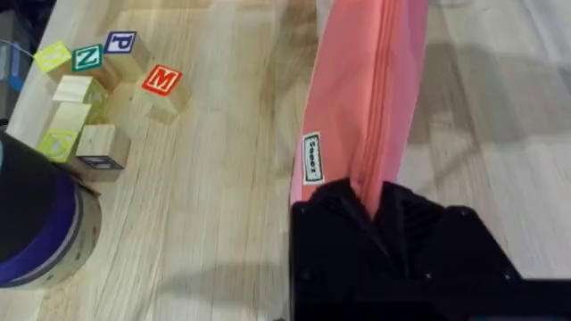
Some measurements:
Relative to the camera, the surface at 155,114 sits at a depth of 12.6 inches.
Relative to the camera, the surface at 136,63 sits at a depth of 12.9 inches.
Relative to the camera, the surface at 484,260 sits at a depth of 4.3 inches.
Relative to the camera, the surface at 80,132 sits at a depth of 11.2 inches.
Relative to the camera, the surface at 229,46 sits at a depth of 13.8 inches.
